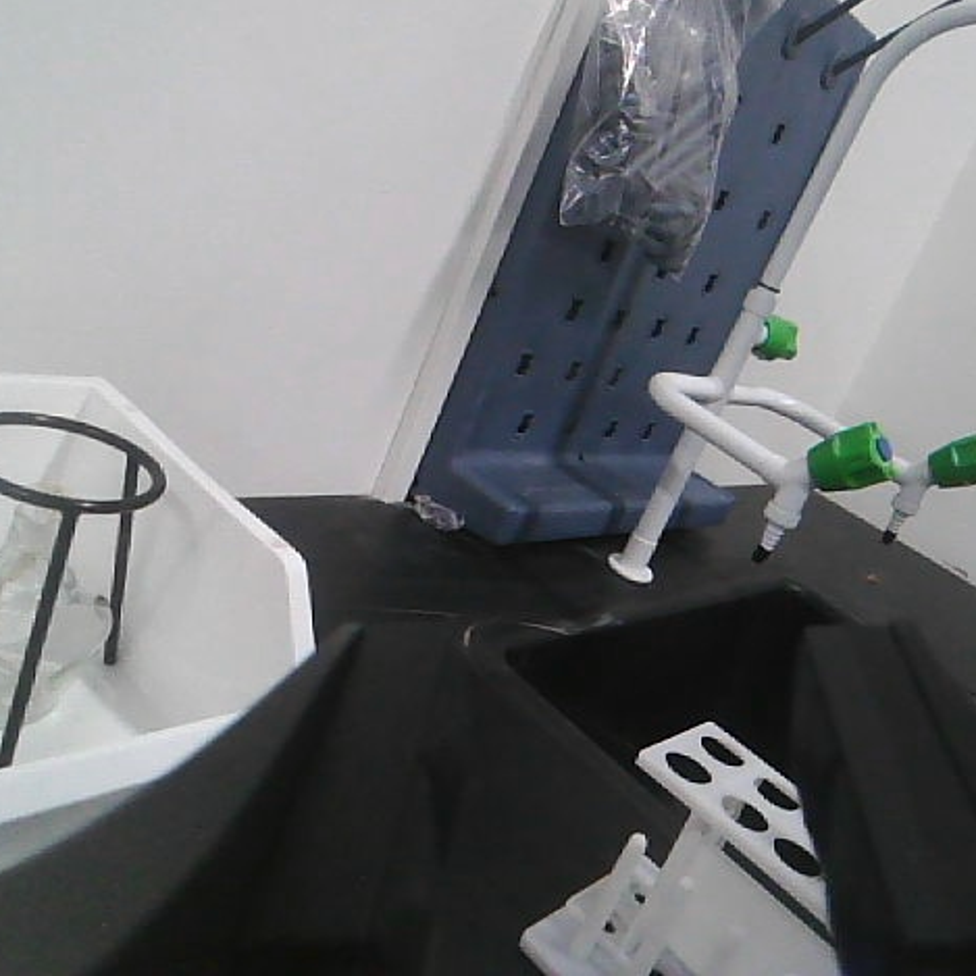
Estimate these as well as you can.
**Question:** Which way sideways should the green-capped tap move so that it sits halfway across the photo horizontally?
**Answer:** left

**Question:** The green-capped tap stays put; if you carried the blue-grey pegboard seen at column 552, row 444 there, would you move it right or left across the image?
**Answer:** right

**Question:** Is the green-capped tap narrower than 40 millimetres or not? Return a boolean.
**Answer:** false

